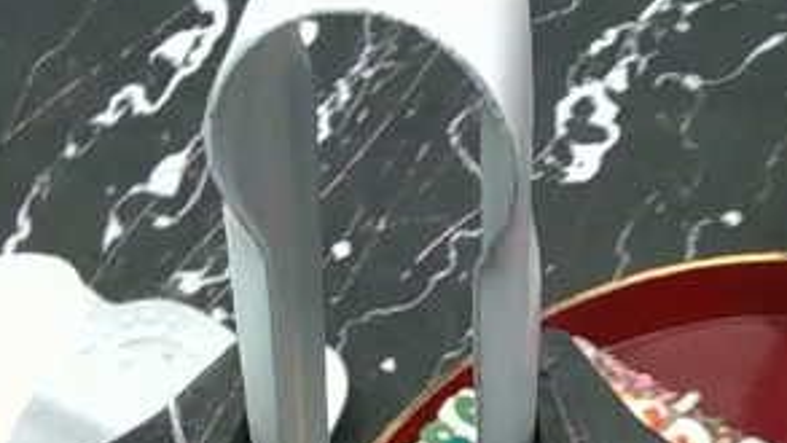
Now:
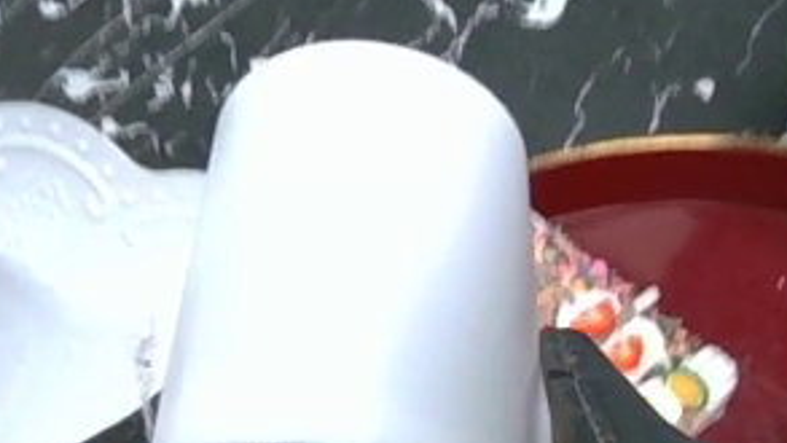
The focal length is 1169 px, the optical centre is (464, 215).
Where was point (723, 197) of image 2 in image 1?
[754, 311]
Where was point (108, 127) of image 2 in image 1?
[218, 315]
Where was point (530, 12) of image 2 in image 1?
[570, 173]
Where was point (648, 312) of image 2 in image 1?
[691, 413]
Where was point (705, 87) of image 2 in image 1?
[731, 217]
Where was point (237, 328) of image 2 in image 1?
moved
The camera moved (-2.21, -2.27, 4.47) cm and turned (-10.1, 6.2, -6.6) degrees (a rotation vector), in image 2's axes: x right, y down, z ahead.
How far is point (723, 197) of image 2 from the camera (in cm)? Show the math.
In image 1: (754, 311)
Lens distortion: small
Without the rotation = (754, 311) rotated by (10.1, -6.2, 6.6) degrees = (622, 130)
Parallax in x = 622 - 723 = -101 px
Pixels from centre = 622 - 464 = 158 px
Depth = (focal length * move right - pixels from centre * move ahead) / parallax = (1169 * (-2.21) - 158 * 4.47) / (-101) = (-2583.49 - 706.26) / (-101) = -3289.75 / (-101) = 32.6 cm
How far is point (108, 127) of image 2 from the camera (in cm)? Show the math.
In image 1: (218, 315)
Lens distortion: small
Without the rotation = (218, 315) rotated by (10.1, -6.2, 6.6) degrees = (83, 71)
Parallax in y = 71 - 127 = -56 px
Pixels from centre = 71 - 215 = -144 px
Depth = (focal length * move down - pixels from centre * move ahead) / parallax = (1169 * (-2.27) - (-144) * 4.47) / (-56) = (-2653.63 - (-643.68)) / (-56) = -2009.95 / (-56) = 35.9 cm
